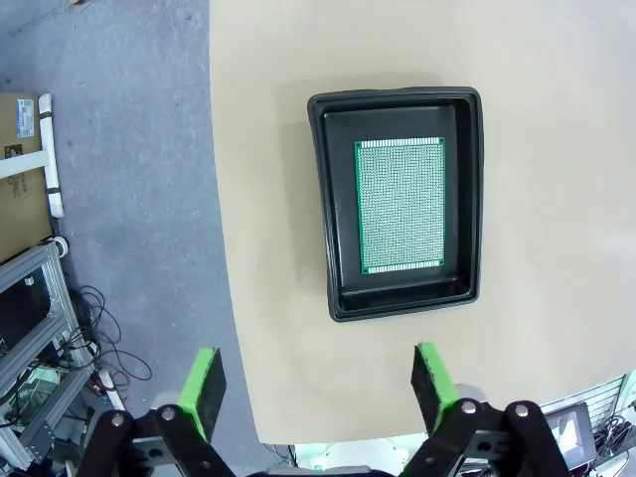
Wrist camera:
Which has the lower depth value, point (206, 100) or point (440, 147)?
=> point (440, 147)
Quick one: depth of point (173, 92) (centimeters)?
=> 105.9
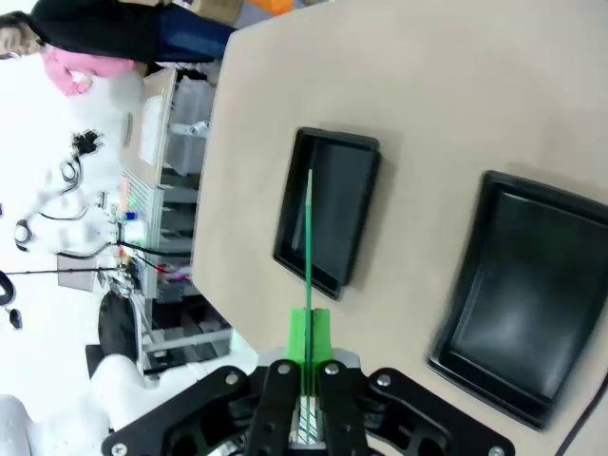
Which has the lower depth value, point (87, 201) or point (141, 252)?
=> point (141, 252)
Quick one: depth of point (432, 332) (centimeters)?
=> 32.6
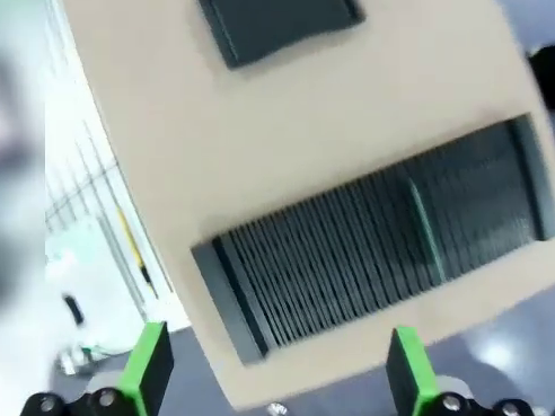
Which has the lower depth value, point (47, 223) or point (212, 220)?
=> point (212, 220)
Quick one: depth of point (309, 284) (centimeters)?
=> 51.3
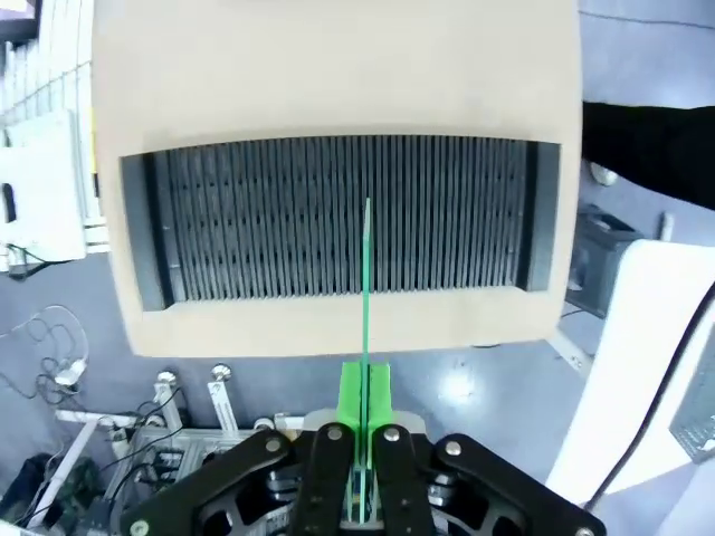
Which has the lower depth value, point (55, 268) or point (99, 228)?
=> point (99, 228)
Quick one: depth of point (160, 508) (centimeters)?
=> 7.3
